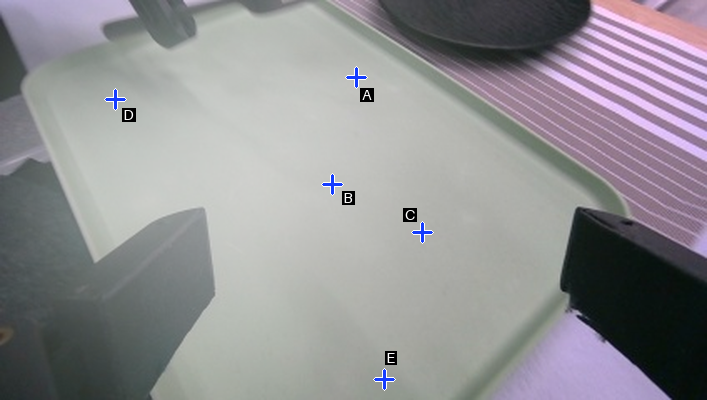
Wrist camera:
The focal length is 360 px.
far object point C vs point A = Point A
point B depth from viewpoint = 23.7 cm
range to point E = 17.1 cm
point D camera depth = 28.2 cm
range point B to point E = 11.9 cm
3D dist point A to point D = 19.1 cm
